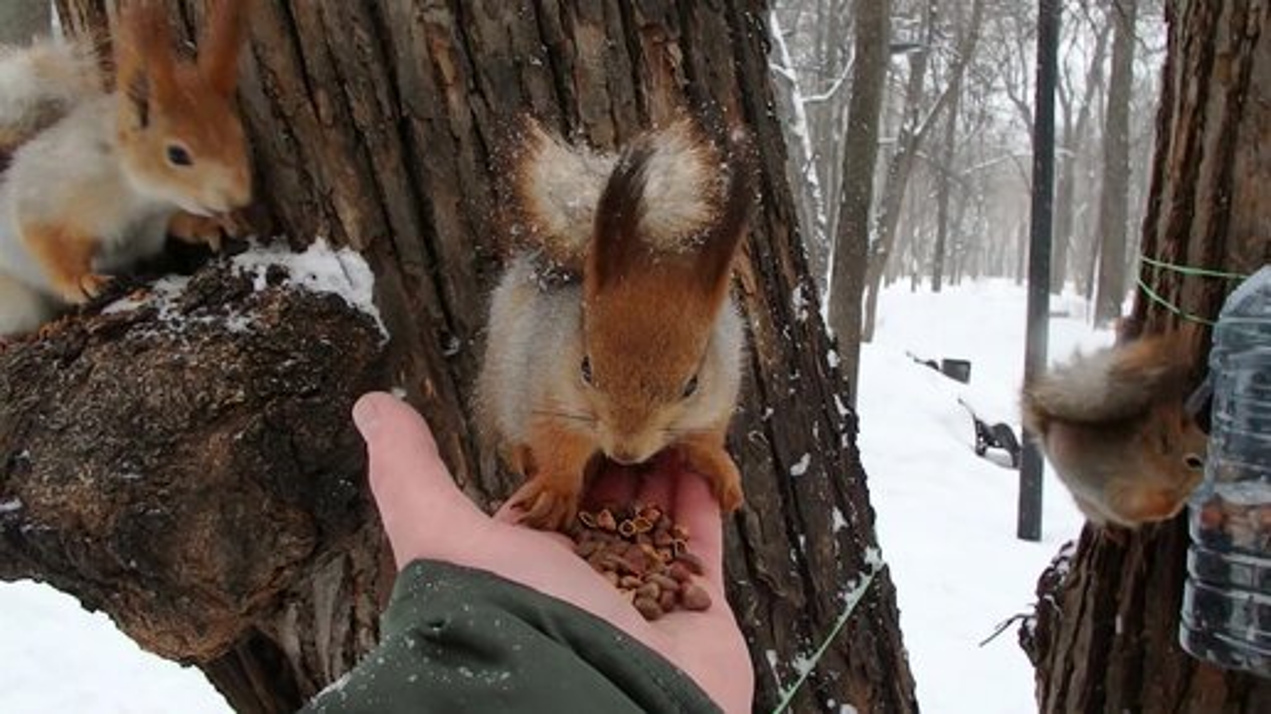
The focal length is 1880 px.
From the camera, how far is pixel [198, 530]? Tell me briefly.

Roughly 904mm.

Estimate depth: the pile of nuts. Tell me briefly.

Its depth is about 848mm.

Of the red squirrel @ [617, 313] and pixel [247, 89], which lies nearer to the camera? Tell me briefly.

The red squirrel @ [617, 313] is the nearer one.

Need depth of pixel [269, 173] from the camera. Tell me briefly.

I'd say 945mm.

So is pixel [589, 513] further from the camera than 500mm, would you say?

yep

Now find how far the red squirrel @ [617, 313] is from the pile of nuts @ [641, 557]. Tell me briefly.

Roughly 125mm.

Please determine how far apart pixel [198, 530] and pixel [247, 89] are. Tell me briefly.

I'd say 218mm.

